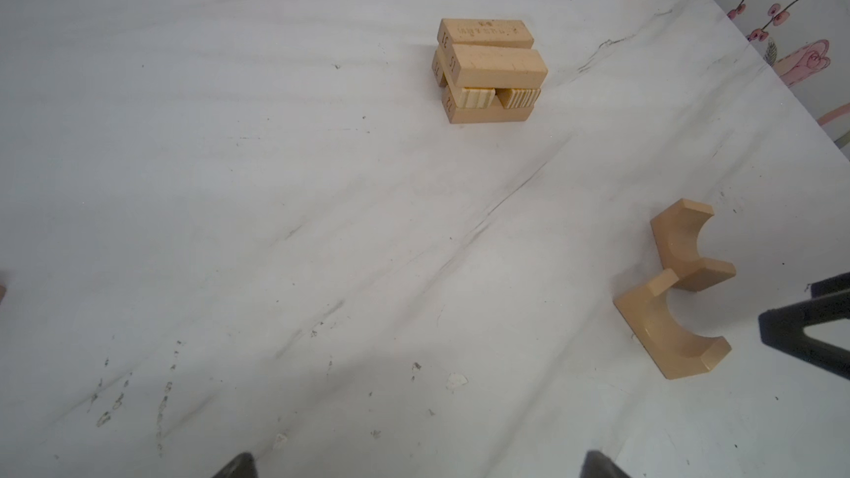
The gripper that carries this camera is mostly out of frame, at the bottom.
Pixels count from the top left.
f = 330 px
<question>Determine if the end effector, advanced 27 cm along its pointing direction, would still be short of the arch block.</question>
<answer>No.</answer>
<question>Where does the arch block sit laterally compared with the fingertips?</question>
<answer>Right 21.7 cm.</answer>
